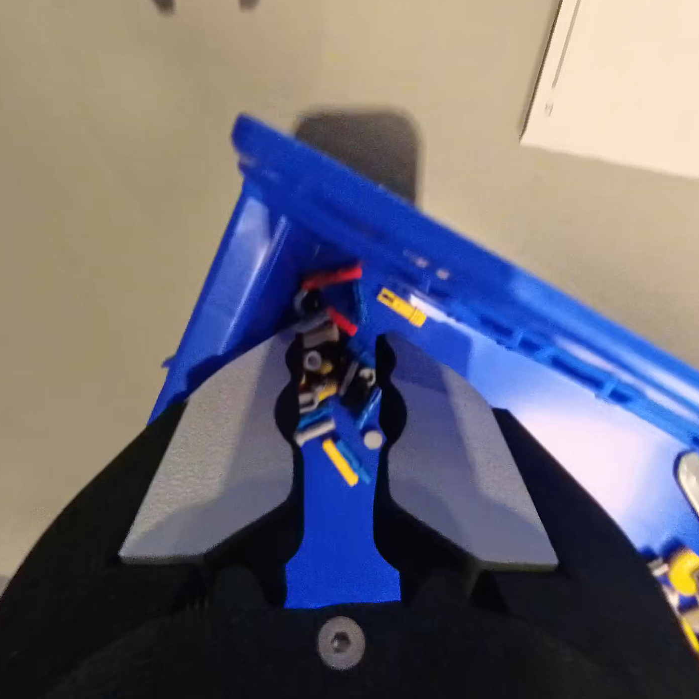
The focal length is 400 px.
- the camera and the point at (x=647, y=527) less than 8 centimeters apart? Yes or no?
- No.
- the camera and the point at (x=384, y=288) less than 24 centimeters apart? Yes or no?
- Yes.
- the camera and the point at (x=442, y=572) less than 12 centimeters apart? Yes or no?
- Yes.
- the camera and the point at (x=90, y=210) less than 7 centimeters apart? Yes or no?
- No.
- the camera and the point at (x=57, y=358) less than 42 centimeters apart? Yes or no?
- Yes.
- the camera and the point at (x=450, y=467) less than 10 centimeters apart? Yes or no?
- Yes.
